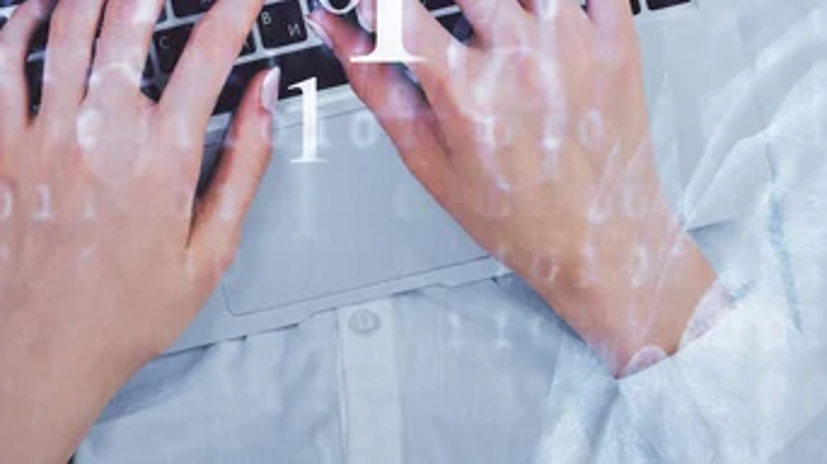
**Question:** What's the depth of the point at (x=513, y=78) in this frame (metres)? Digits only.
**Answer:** 0.80

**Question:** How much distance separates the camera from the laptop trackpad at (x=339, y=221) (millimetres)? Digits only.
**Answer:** 812

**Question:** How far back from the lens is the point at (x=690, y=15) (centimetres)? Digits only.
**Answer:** 80

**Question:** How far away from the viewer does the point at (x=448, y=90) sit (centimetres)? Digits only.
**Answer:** 79

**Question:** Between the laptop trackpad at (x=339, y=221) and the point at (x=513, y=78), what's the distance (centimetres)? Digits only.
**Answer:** 9

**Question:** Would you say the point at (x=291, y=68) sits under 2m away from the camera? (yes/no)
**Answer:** yes

